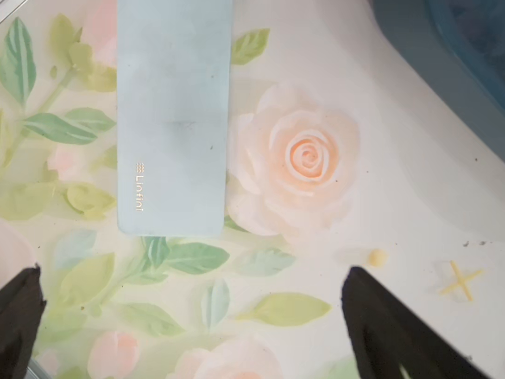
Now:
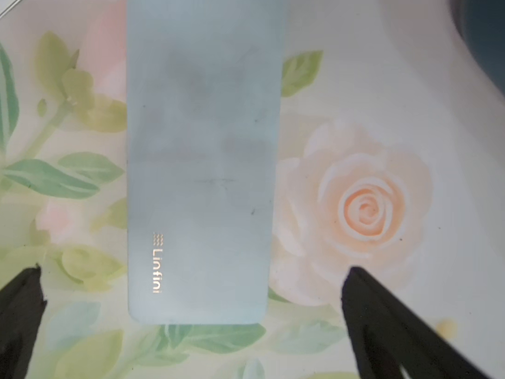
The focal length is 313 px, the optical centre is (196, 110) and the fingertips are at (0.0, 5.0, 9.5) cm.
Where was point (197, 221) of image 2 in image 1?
[169, 155]
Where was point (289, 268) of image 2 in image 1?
[247, 203]
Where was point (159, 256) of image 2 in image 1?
[141, 181]
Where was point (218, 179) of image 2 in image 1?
[185, 122]
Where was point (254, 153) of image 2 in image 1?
[211, 101]
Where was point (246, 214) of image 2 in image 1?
[206, 149]
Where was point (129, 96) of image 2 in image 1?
[119, 58]
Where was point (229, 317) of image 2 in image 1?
[194, 229]
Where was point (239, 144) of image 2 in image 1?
[200, 95]
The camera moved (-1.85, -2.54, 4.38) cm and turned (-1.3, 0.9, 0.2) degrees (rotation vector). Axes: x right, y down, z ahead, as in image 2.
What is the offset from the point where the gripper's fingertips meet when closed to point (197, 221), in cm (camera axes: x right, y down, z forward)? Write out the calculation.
In image 1: (169, 155)
Lens distortion: small
With the camera's turn undone = (169, 155) rotated by (1.3, -0.9, -0.2) degrees = (164, 148)
Disparity in y = 148 − 221 = -73 px
Pixels from centre = 148 − 110 = 38 px
Depth = (focal length × move down − pixels from centre × move ahead) ÷ disparity = (313 × (-2.54) − 38 × 4.38) ÷ (-73) = (-795.02 − 166.44) ÷ (-73) = -961.46 ÷ (-73) = 13.2 cm
Right of the camera ≈ 0.0 cm
Down from the camera ≈ 4.4 cm
Offset = (right, down, depth) − fingertips = (0.0, 4.4, 13.2) − (0.0, 5.0, 9.5) = (0.0, -0.6, 3.7) cm
Between the fingers? no
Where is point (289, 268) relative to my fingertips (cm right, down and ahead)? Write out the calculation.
In image 1: (247, 203)
Lens distortion: small
With the camera's turn undone = (247, 203) rotated by (1.3, -0.9, -0.2) degrees = (242, 195)
Disparity in y = 195 − 268 = -73 px
Pixels from centre = 195 − 110 = 85 px
Depth = (focal length × move down − pixels from centre × move ahead) ÷ disparity = (313 × (-2.54) − 85 × 4.38) ÷ (-73) = (-795.02 − 372.3) ÷ (-73) = -1167.32 ÷ (-73) = 16.0 cm
Right of the camera ≈ 4.8 cm
Down from the camera ≈ 7.6 cm
Offset = (right, down, depth) − fingertips = (4.8, 7.6, 16.0) − (0.0, 5.0, 9.5) = (4.8, 2.6, 6.5) cm
Between the fingers? no
